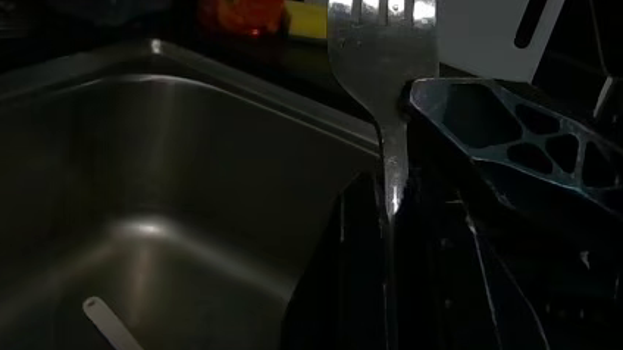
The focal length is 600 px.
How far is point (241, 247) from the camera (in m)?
0.605
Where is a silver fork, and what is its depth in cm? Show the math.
Position in the image: (381, 28)
Edge pixels: (329, 50), (437, 50)
Size in pixels = 437 - 329 = 108 px
Real size ≈ 2.2 cm
Depth = focal length · real size / size in pixels = 600 · 2.2 / 108 = 12.2 cm
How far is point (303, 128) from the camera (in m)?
0.564
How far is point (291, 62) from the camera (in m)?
0.614
